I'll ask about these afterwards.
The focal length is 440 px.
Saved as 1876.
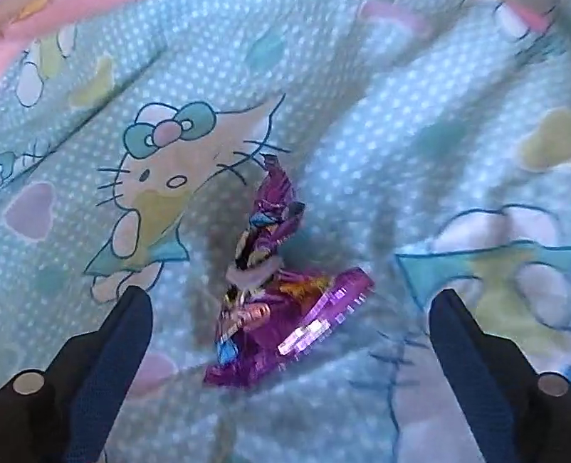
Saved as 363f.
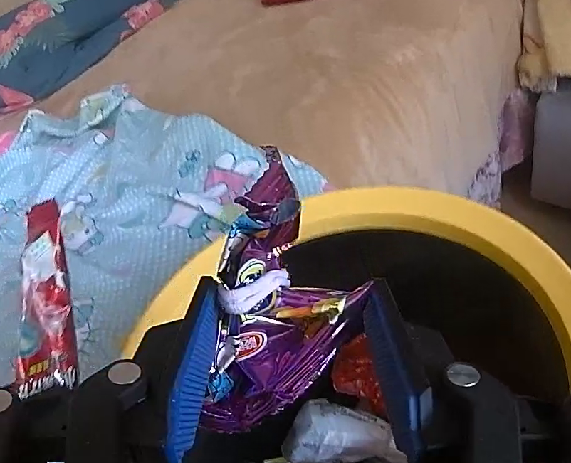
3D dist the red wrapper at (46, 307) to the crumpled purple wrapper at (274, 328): 0.101 meters
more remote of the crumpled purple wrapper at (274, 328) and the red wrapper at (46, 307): The red wrapper
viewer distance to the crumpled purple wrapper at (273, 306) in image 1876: 0.146 meters
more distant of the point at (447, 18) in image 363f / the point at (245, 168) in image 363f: The point at (447, 18) in image 363f
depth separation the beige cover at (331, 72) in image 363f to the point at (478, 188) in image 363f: 0.151 meters
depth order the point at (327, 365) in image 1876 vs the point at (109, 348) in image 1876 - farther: The point at (327, 365) in image 1876
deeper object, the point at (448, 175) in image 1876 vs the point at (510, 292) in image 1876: The point at (448, 175) in image 1876
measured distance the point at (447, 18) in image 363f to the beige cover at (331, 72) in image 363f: 0.197 meters
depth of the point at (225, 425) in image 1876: 0.147 meters
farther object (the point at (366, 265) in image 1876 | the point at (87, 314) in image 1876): The point at (87, 314) in image 1876
